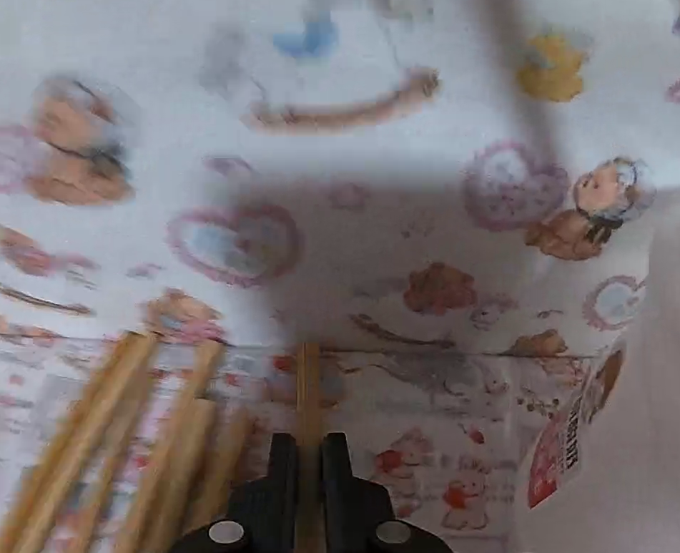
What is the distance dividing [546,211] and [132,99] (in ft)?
0.337

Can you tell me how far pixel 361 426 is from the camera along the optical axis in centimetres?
13.7

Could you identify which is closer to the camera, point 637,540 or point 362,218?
point 637,540

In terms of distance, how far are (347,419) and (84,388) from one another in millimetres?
95

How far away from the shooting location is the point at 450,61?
7.7 centimetres

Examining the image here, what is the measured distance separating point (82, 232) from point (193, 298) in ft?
0.137

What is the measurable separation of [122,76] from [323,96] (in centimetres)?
4.2

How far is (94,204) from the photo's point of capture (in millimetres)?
103

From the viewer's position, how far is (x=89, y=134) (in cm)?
8.6

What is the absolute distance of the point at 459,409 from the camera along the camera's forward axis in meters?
0.143

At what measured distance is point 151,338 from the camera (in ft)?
0.483

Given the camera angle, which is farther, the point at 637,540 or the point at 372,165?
the point at 372,165

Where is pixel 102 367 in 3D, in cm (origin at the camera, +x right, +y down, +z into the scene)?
(-8.6, 3.1, 14.0)

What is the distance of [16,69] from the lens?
0.227 ft

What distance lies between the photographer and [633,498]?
63 mm

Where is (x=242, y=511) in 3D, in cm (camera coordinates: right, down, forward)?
(-1.9, 4.7, 7.7)

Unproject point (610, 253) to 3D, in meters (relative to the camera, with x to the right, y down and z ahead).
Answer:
(0.083, -0.009, 0.116)

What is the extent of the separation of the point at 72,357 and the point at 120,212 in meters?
0.077

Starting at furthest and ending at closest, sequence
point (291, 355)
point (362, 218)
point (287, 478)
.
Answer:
point (291, 355), point (362, 218), point (287, 478)

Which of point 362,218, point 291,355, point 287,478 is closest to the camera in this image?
point 287,478

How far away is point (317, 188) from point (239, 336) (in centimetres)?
6.9

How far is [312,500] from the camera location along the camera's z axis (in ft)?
0.364
